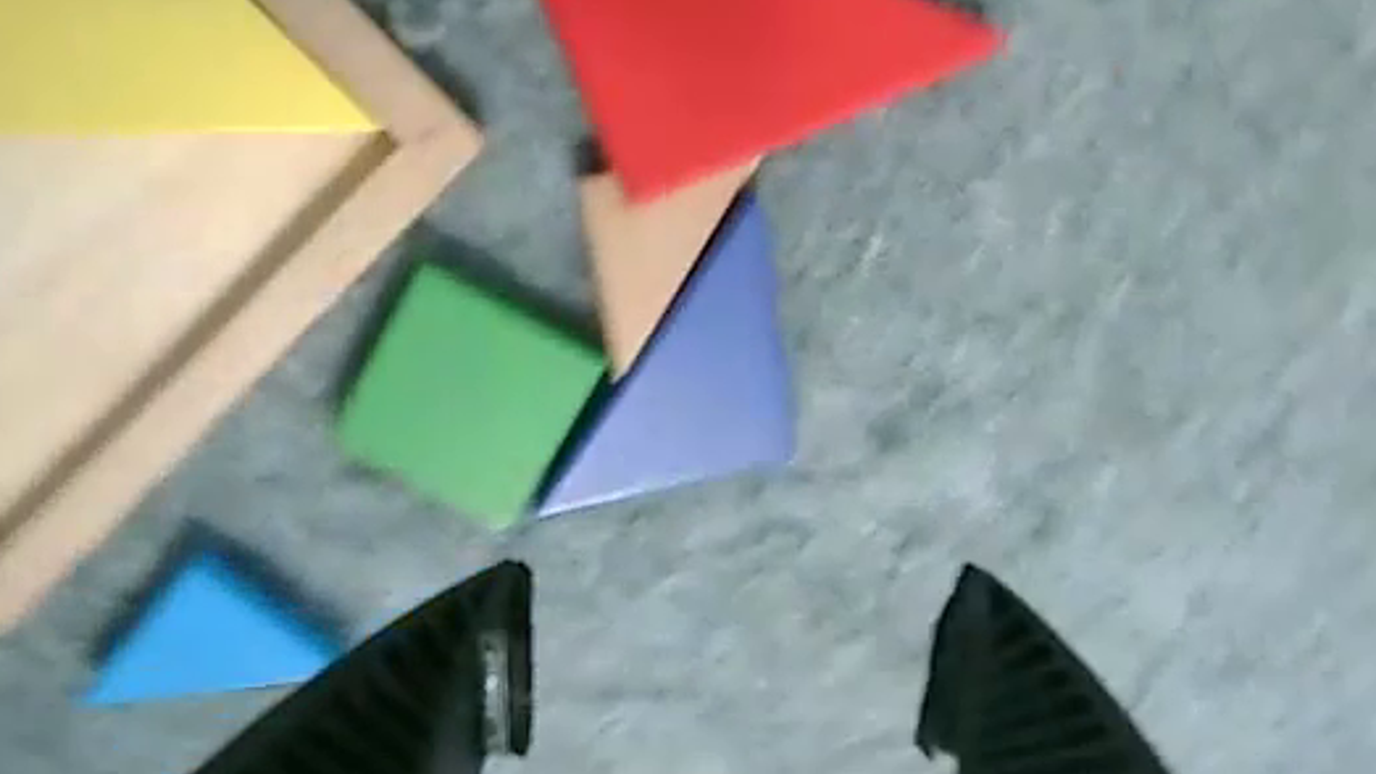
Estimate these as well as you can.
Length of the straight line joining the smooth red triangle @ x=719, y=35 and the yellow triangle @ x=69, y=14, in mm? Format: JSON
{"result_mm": 101}

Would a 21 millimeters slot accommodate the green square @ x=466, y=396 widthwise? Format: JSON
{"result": false}

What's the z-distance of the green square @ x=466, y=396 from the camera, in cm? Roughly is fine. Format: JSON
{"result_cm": 20}

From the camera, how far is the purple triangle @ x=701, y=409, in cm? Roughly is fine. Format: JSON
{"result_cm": 21}

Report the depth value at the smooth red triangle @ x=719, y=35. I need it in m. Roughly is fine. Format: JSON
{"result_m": 0.19}

